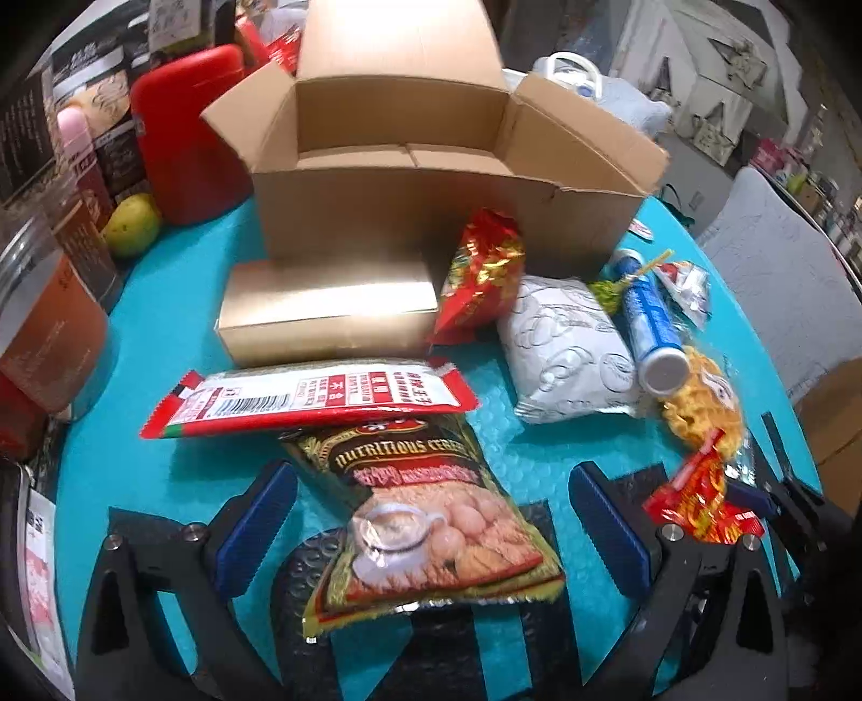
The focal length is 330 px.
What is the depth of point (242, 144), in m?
0.101
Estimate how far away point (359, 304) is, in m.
0.138
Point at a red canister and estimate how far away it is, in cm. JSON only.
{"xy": [189, 135], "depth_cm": 15.0}
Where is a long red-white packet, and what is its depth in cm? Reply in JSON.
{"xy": [307, 399], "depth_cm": 11.6}
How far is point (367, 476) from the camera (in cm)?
8.7
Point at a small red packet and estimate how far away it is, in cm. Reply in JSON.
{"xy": [480, 281], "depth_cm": 13.5}
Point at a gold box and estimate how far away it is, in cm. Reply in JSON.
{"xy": [329, 313], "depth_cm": 13.4}
